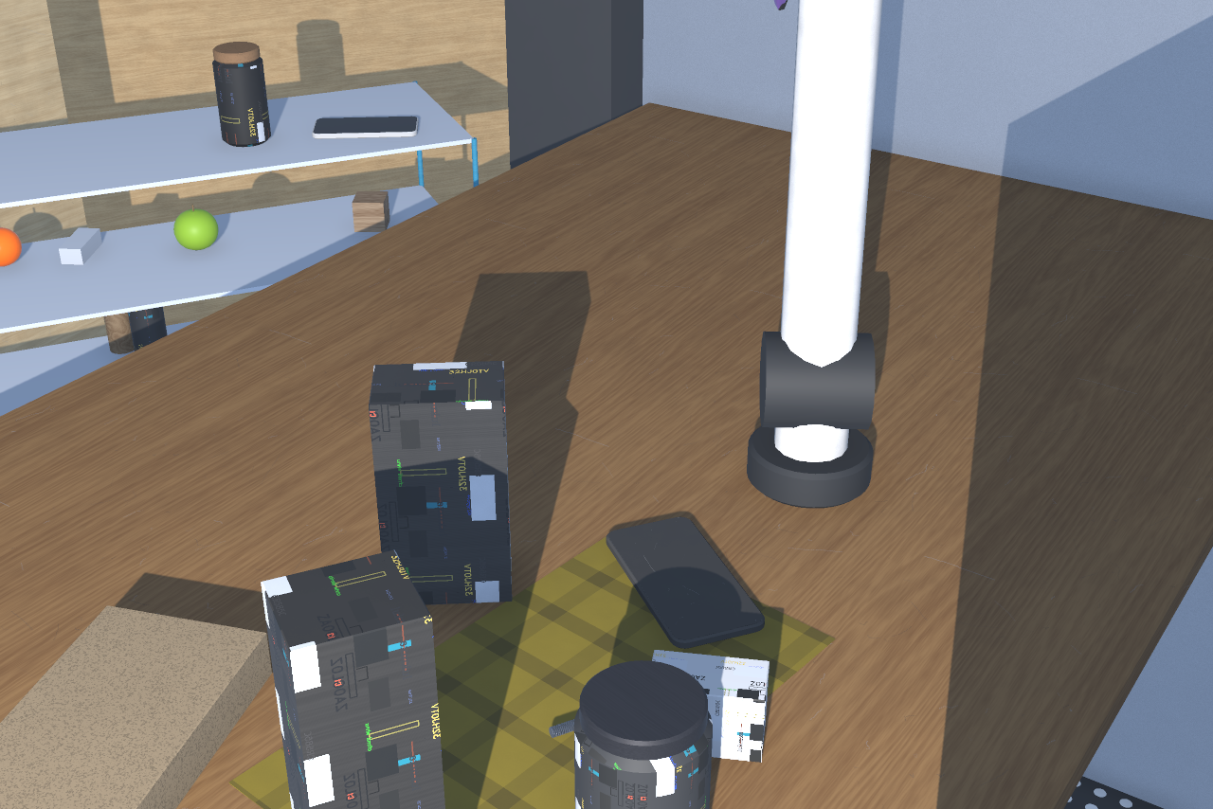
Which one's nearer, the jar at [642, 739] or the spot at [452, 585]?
the jar at [642, 739]
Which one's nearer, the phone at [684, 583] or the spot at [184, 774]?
the spot at [184, 774]
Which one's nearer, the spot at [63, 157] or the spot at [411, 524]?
the spot at [411, 524]
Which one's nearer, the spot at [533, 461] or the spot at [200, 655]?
the spot at [200, 655]
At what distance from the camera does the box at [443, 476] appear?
112.4 centimetres
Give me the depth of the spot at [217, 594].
119.5 centimetres
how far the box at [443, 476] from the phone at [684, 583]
21.3 centimetres
